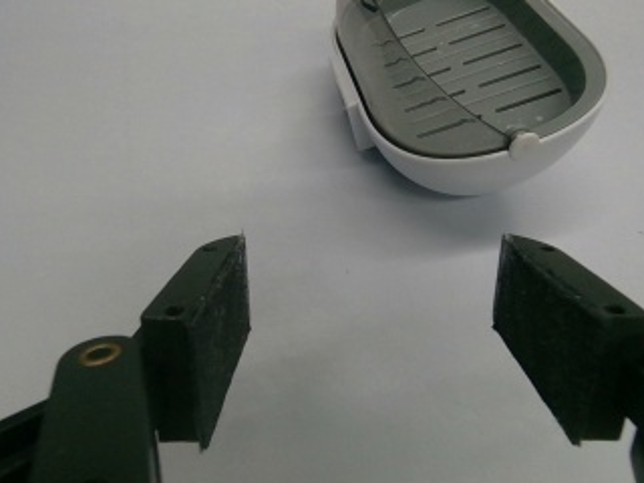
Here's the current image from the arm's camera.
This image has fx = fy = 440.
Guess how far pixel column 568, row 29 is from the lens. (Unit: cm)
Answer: 17.0 cm
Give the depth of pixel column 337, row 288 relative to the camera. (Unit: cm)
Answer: 15.3 cm
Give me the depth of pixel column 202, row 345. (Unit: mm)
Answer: 71 mm
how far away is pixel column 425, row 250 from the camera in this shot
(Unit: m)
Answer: 0.167 m
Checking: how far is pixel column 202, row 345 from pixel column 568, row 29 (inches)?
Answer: 7.2 in
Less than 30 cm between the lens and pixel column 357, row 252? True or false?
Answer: true
